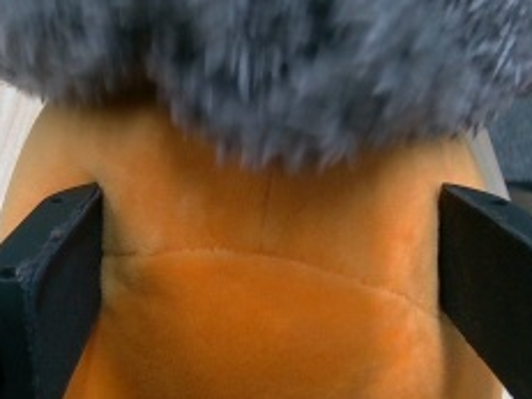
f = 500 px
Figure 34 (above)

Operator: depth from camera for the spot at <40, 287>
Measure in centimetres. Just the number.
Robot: 6
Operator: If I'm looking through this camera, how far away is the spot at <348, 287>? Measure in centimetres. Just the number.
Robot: 8
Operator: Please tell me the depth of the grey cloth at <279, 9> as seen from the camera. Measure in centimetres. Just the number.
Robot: 7
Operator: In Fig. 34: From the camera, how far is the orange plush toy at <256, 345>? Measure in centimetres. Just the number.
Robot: 8
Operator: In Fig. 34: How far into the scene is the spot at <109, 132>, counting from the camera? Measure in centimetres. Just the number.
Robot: 9
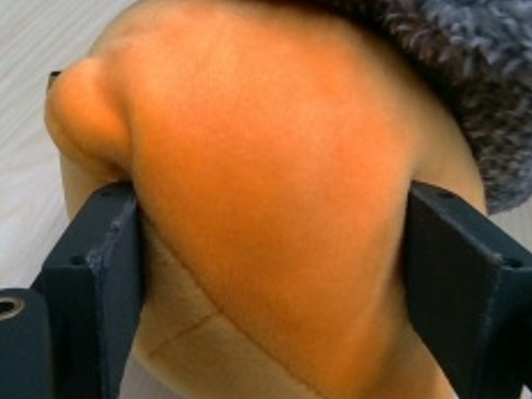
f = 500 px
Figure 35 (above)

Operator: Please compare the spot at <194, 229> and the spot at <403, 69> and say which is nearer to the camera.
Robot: spot at <194, 229>
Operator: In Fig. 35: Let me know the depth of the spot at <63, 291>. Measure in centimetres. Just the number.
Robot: 6
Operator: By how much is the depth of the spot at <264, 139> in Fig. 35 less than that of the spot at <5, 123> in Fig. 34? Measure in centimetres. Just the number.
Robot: 16
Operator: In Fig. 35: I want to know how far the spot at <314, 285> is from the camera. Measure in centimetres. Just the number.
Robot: 8
